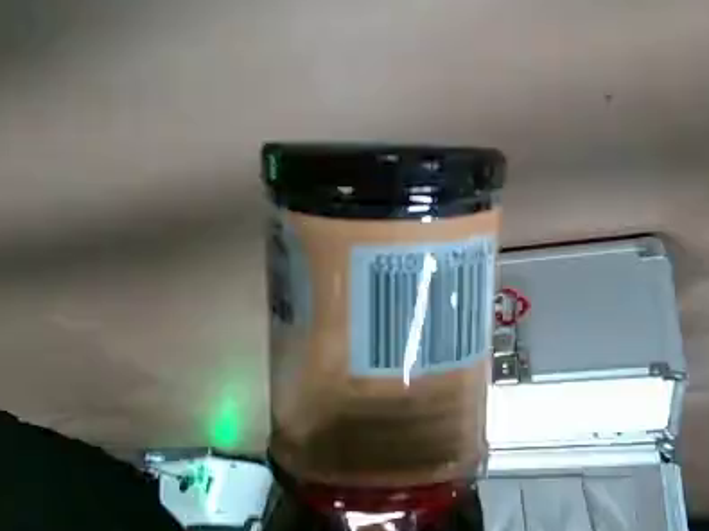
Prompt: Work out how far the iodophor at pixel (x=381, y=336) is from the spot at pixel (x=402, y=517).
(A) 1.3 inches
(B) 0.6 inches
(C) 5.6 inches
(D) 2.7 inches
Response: (A)

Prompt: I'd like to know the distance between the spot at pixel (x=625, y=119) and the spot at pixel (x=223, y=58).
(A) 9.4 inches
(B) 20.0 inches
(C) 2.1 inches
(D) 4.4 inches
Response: (A)

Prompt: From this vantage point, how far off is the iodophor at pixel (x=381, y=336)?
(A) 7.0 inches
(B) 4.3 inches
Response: (B)

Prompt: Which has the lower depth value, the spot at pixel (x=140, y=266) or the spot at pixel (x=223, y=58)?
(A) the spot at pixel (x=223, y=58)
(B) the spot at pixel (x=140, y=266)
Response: (A)

